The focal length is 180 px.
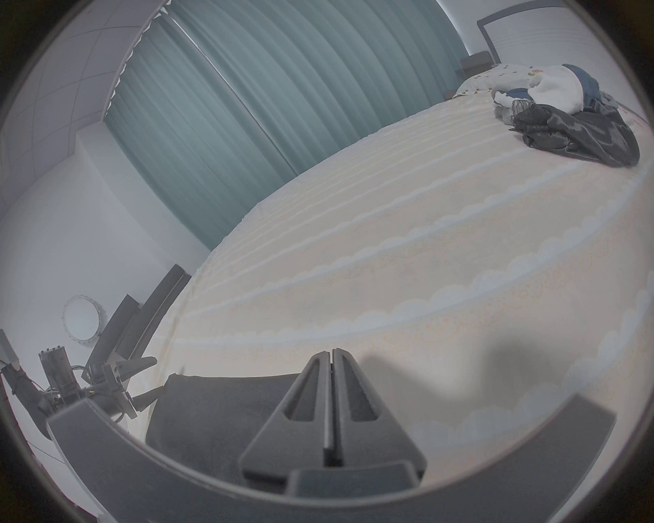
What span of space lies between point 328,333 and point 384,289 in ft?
0.187

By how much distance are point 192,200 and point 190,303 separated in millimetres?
1800

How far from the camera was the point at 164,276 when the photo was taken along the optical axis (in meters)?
1.710

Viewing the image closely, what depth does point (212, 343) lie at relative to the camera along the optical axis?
22.4cm

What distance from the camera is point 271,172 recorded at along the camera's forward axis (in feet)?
4.634

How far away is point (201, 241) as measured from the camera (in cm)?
203.7

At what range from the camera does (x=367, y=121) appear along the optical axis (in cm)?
107.0

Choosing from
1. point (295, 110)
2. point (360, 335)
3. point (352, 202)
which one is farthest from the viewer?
point (295, 110)

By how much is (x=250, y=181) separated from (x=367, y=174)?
4.905ft

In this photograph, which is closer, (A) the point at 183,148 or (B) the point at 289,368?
(B) the point at 289,368

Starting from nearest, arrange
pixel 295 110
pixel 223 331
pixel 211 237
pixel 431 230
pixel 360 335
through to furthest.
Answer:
pixel 360 335
pixel 431 230
pixel 223 331
pixel 295 110
pixel 211 237

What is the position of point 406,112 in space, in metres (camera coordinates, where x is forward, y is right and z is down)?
(0.979, 0.582, -1.089)

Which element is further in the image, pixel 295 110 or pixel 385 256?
pixel 295 110

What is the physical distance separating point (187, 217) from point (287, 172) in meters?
1.433

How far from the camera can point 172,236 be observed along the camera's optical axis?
1.703 meters

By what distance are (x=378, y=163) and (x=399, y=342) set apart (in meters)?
0.400

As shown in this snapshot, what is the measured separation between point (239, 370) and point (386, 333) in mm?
154

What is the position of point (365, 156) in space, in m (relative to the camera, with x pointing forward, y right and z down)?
(0.498, 0.122, -0.332)

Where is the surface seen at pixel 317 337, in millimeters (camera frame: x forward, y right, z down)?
(140, -8, 63)

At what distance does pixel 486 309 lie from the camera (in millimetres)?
81

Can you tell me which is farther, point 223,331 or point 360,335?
point 223,331

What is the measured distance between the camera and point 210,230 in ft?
6.243

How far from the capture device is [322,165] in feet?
2.803
